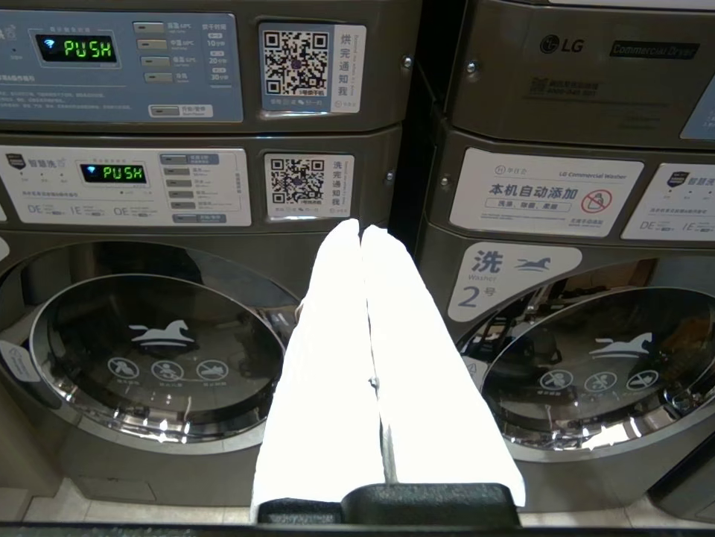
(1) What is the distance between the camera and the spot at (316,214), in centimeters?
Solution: It's 60.0 cm away.
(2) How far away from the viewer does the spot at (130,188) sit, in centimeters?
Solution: Looks like 54.0 cm.
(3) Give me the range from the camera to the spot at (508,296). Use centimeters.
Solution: I'd estimate 70.4 cm.
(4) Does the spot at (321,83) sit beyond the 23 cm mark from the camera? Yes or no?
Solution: Yes.
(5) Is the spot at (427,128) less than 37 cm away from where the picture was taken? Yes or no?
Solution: No.
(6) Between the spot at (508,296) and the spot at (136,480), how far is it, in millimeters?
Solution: I'd say 908 mm.
